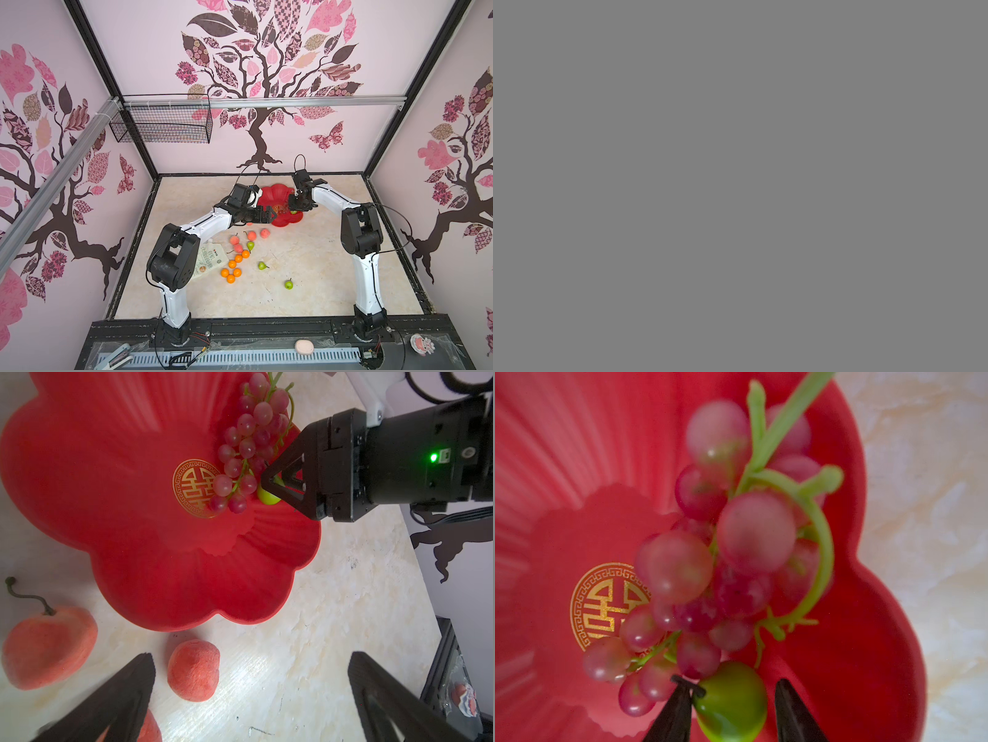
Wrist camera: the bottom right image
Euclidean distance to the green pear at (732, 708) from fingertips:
0.6 cm
